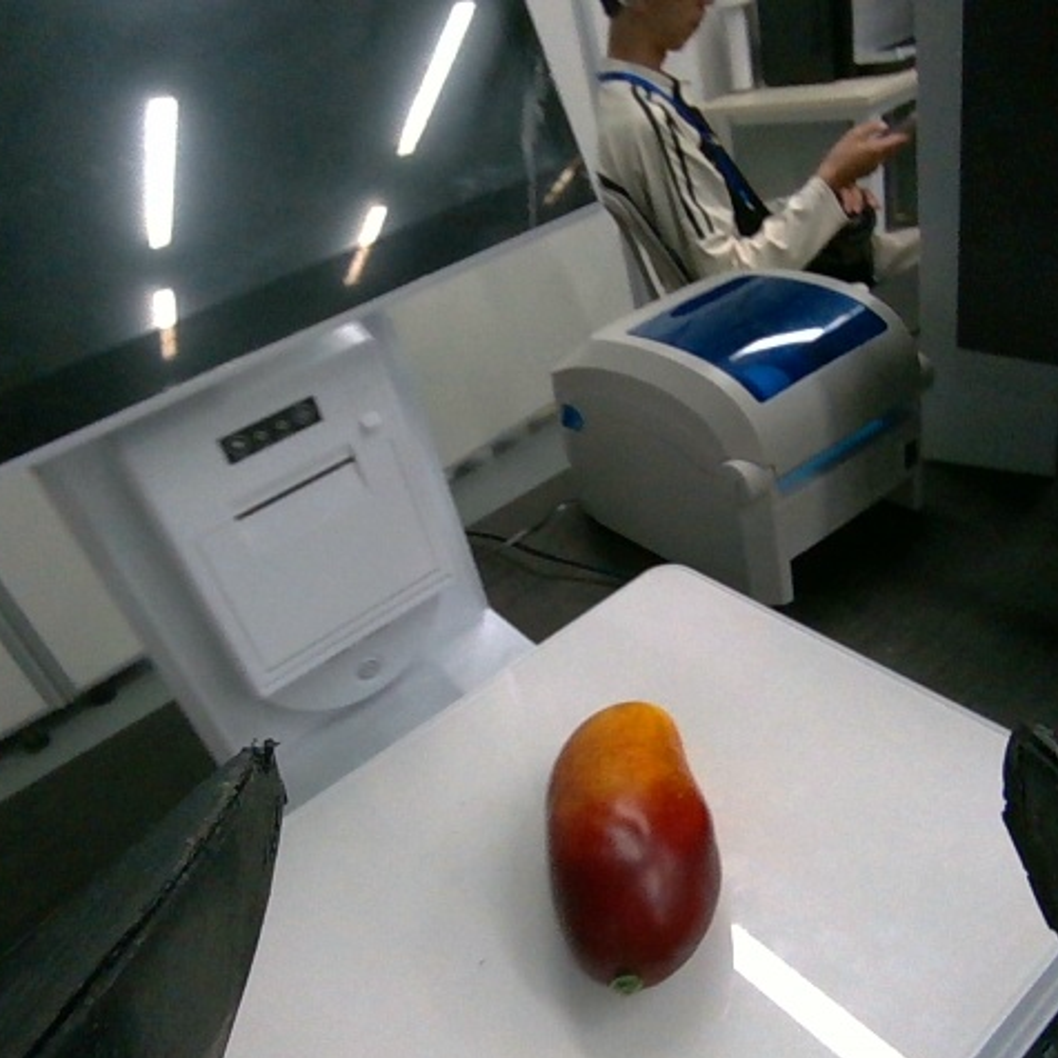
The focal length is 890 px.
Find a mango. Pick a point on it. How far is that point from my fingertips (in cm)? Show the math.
Where the fingertips would meet: at (635, 751), depth ≈ 10.0 cm
Mango: at (634, 843), depth ≈ 30.9 cm
Ahead = object depth − fingertip depth = 30.9 − 10.0 = 20.9 cm
Right of the fingertips ≈ 1.8 cm
Down from the fingertips ≈ 8.0 cm
Distance = √(ahead² + right² + down²) = √(20.9² + 1.8² + 8.0²) = 22.5 cm
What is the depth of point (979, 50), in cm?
44.1
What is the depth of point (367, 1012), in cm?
33.6
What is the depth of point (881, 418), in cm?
60.0
